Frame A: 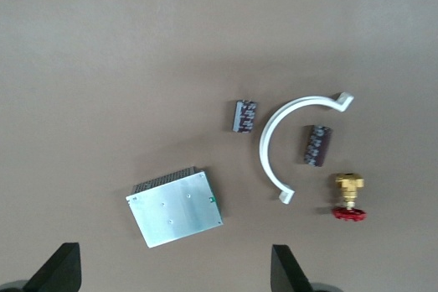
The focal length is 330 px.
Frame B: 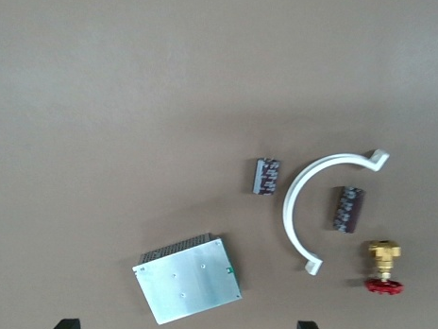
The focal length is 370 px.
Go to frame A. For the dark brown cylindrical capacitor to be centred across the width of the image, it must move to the left.
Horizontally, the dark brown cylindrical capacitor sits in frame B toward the right.
